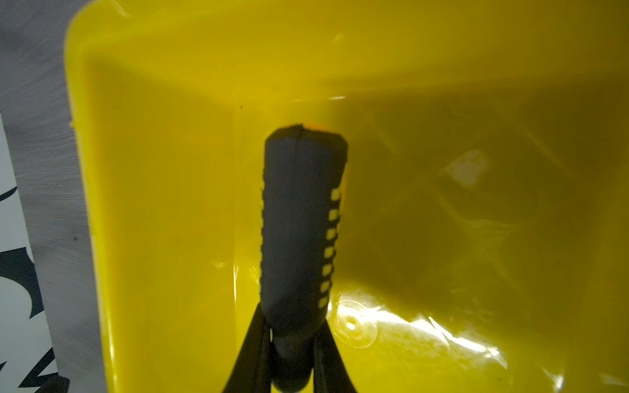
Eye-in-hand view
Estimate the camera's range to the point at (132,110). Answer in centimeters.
8.4
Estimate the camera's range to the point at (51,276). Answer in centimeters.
31.5
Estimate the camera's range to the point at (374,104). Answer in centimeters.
9.8
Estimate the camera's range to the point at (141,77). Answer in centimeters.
8.5
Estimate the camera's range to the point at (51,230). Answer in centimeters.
28.9
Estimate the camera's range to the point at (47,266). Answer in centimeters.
31.5
